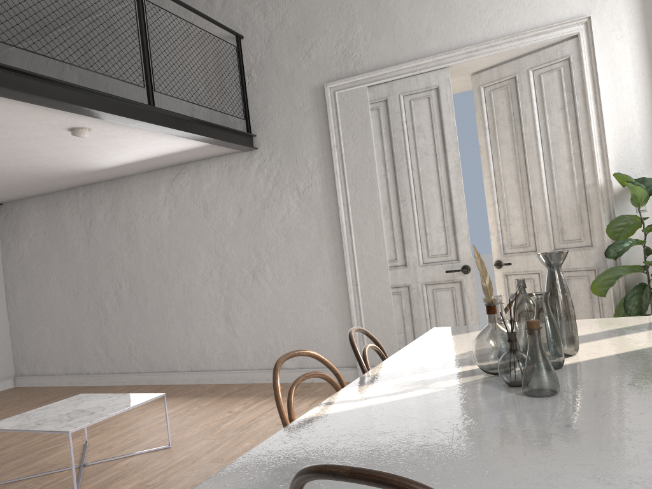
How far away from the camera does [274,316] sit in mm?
5903

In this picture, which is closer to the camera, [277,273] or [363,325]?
[363,325]

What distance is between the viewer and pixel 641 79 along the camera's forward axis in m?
4.44

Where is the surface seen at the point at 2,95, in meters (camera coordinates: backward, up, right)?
(-3.43, 0.94, -1.96)

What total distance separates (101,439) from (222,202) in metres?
2.67

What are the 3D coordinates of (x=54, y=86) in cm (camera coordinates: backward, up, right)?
(-370, 107, -178)

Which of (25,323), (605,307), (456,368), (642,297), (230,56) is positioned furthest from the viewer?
(25,323)

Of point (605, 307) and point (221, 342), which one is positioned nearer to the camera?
point (605, 307)

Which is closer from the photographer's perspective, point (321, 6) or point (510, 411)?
point (510, 411)

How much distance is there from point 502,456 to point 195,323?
5.47 m

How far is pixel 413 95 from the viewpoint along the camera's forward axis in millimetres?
5245

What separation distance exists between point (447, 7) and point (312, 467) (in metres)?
4.97

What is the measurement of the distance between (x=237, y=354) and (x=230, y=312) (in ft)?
1.51

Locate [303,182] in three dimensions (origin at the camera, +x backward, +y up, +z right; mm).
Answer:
(-5705, 677, -228)

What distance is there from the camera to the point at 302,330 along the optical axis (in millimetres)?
5771

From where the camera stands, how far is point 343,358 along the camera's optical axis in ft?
18.3

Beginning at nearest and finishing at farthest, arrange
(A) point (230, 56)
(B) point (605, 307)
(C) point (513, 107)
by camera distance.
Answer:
1. (B) point (605, 307)
2. (C) point (513, 107)
3. (A) point (230, 56)

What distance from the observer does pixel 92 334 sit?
699 centimetres

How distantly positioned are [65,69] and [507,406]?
7140mm

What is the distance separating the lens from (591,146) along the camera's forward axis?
4617mm

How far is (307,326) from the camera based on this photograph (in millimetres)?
5744

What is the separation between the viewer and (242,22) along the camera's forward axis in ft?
19.5

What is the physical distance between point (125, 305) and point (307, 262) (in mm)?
2506
